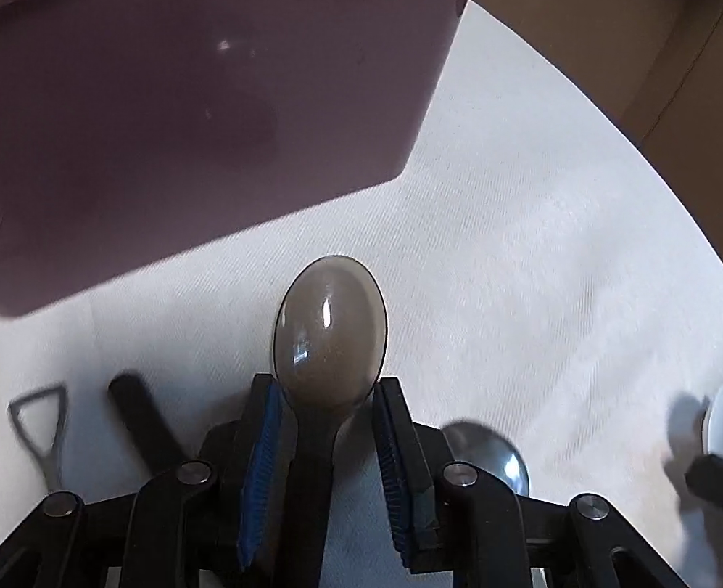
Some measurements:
1. Say the depth of the surface at (138, 263). [cm]
about 12.9 centimetres
2. Estimate how far from the lens the translucent brown plastic spoon @ (331, 344) is. [cm]
about 12.6 centimetres
3. As seen in the photo, which lies farther from the camera: the maroon plastic utensil holder @ (148, 85) or the surface at (573, 157)?
the surface at (573, 157)
